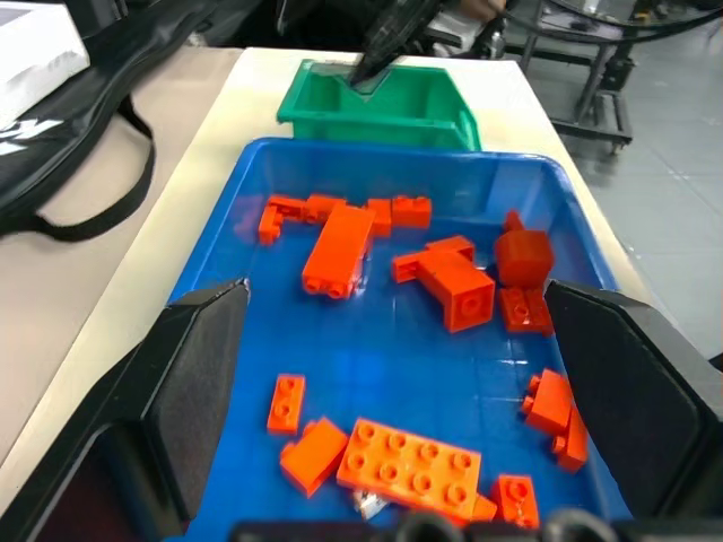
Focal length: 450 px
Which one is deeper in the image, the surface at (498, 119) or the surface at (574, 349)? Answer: The surface at (498, 119).
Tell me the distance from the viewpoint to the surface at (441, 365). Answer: Around 253 millimetres.
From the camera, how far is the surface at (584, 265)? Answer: Around 247 millimetres.
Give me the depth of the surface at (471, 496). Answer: Around 184 millimetres.
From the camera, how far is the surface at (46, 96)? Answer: Around 420 millimetres.
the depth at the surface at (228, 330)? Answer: Around 87 millimetres.
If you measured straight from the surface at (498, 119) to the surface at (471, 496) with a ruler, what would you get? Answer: Around 429 millimetres.
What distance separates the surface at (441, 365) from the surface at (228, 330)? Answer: Around 186 millimetres.
